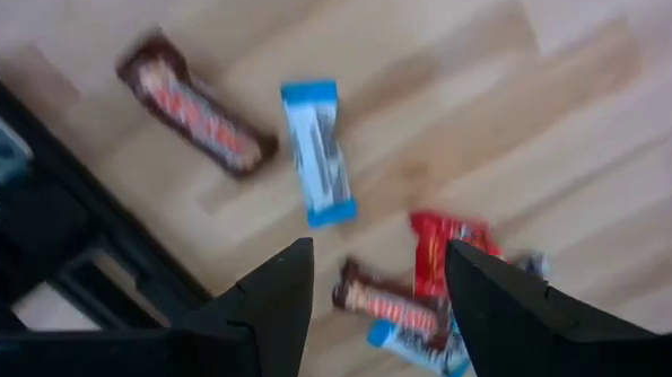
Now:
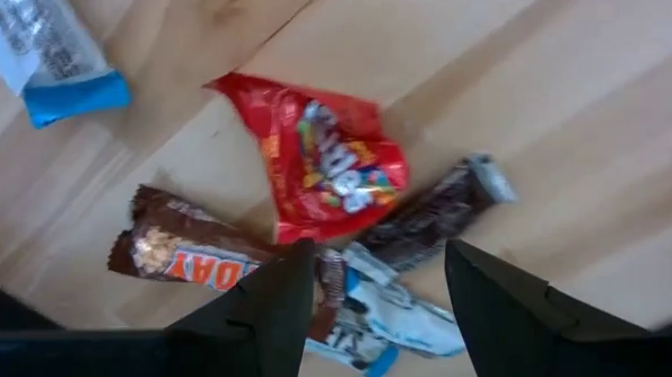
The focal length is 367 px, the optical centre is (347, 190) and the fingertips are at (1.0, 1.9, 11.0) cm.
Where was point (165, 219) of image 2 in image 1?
[360, 276]
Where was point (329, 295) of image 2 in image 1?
[441, 328]
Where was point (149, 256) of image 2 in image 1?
[354, 298]
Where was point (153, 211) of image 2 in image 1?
[352, 271]
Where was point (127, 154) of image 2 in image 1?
[339, 238]
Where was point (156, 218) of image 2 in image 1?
[355, 275]
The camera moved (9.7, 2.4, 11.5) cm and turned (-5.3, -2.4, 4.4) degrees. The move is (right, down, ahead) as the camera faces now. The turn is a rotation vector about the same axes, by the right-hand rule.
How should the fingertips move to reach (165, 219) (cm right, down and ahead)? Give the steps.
Match in image 1: (360, 276)
Lens distortion: small
With the camera's turn undone = (360, 276) rotated by (5.3, 2.4, -4.4) degrees = (380, 239)
Parallax in x = 380 − 165 = 215 px
Pixels from centre = 380 − 347 = 33 px
Depth = (focal length × move right − pixels from centre × move ahead) / parallax = (367 × 9.7 − 33 × 11.5) / 215 = (3559.9 − 379.5) / 215 = 3180.4 / 215 = 14.8 cm
Right of the camera = (x − centre x) × depth / focal length = (165 − 347) × 14.8 / 367 = -7.3 cm
Down from the camera = (y − centre y) × depth / focal length = (219 − 190) × 14.8 / 367 = 1.2 cm
From the fingertips = (right, down, depth) − fingertips = (-7.3, 1.2, 14.8) − (1.0, 1.9, 11.0) = (-8.3, -0.7, 3.8) cm
Would the fingertips close on that exact spot? no
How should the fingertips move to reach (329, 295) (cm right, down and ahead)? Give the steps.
Match in image 1: (441, 328)
Lens distortion: small
With the camera's turn undone = (441, 328) rotated by (5.3, 2.4, -4.4) degrees = (463, 284)
Parallax in x = 463 − 329 = 134 px
Pixels from centre = 463 − 347 = 116 px
Depth = (focal length × move right − pixels from centre × move ahead) / parallax = (367 × 9.7 − 116 × 11.5) / 134 = (3559.9 − 1334) / 134 = 2225.9 / 134 = 16.6 cm
Right of the camera = (x − centre x) × depth / focal length = (329 − 347) × 16.6 / 367 = -0.8 cm
Down from the camera = (y − centre y) × depth / focal length = (295 − 190) × 16.6 / 367 = 4.7 cm
From the fingertips = (right, down, depth) − fingertips = (-0.8, 4.7, 16.6) − (1.0, 1.9, 11.0) = (-1.8, 2.8, 5.6) cm
Would the fingertips close on that exact spot? no
